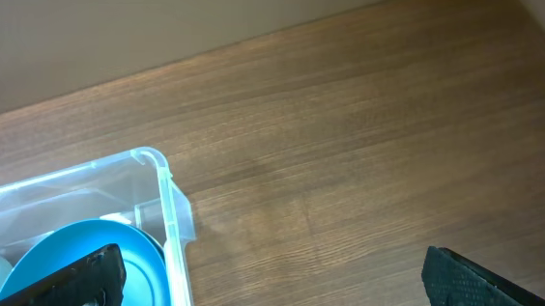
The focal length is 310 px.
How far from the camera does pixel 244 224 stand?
42.9 cm

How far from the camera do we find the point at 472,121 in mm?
459

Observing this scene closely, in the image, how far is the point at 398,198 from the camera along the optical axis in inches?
16.77

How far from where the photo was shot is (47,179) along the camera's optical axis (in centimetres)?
32.5

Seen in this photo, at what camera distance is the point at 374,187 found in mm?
434

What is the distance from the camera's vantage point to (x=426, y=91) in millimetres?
482

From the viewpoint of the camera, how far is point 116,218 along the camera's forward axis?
0.43 metres

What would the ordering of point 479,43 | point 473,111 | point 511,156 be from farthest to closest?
point 479,43 > point 473,111 > point 511,156

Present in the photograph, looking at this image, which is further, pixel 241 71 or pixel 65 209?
pixel 241 71

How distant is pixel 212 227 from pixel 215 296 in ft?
0.28

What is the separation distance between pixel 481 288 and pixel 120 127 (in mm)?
516

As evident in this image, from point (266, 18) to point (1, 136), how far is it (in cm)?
46.2

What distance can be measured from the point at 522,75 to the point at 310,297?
47.2cm

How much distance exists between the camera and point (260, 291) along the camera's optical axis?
1.306 ft

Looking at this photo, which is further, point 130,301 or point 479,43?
point 479,43

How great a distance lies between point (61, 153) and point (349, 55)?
0.48 metres

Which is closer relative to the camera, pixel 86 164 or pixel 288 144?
pixel 86 164

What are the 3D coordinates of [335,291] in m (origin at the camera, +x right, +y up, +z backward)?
(0.079, -0.172, -0.391)

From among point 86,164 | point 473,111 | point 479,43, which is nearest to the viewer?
point 86,164

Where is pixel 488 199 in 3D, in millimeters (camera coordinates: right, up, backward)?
(295, -63, -417)

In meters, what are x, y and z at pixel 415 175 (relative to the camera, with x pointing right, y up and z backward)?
(0.201, -0.031, -0.436)

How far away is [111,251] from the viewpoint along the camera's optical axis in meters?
0.09

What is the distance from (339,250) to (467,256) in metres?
0.16
